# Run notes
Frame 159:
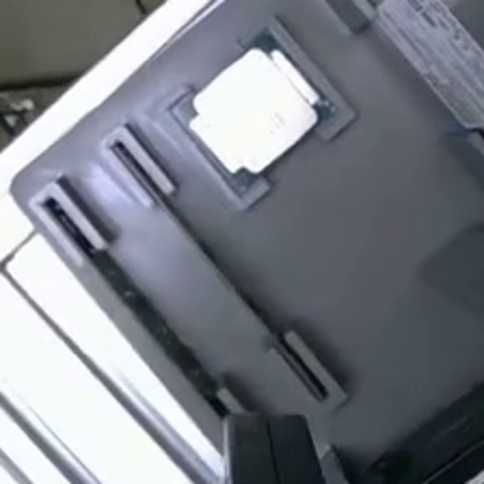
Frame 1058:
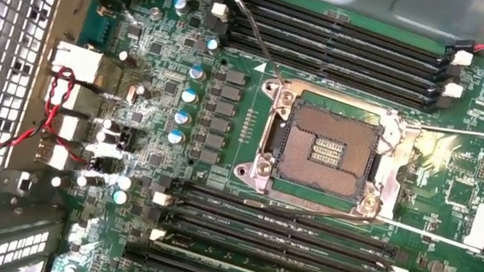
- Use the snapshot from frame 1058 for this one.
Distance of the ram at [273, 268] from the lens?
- around 8.0 in
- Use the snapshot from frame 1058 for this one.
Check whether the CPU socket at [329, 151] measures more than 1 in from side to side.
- yes
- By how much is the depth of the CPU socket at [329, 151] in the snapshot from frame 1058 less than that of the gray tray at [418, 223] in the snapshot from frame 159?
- 6.0 in
